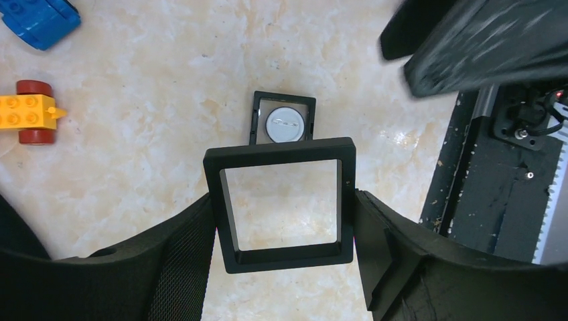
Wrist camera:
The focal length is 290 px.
1. So how far is the point at [180, 167] from the point at [338, 246]? Use inches.
8.7 inches
2. If you measured straight from the point at [86, 242] to the point at [409, 249] with a ruler, what would you get? Use inches.
13.3 inches
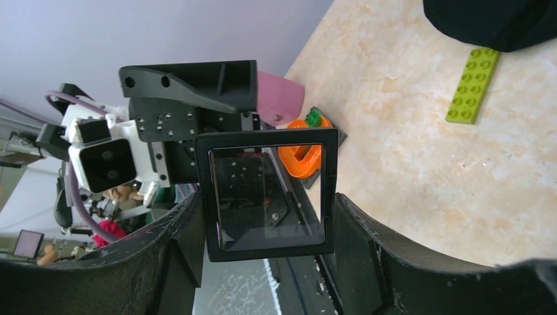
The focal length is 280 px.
3. So how far is the point at [347, 132] from the point at [201, 117]? Use inches.
13.2 inches
4. If you measured straight from the point at [461, 265] to the point at [252, 134] with a ruler, what would you get? Use inches.
3.7 inches
